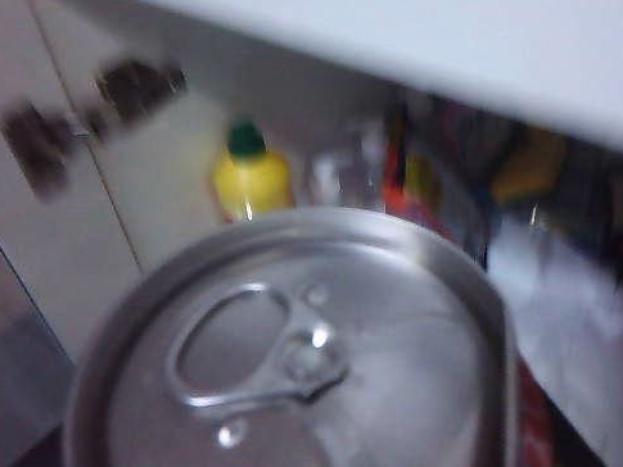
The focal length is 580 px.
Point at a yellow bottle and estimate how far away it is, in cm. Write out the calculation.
Location: (251, 175)
Edges: (212, 180), (282, 158)
Apparent span = √((282 − 212)² + (180 − 158)²) = 73 px
True span ≈ 6.1 cm
Depth = focal length × true span ÷ apparent span = 580 × 6.1 ÷ 73 = 48.5 cm
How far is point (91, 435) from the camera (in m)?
0.080
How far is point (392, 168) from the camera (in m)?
0.640
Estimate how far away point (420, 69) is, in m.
0.172
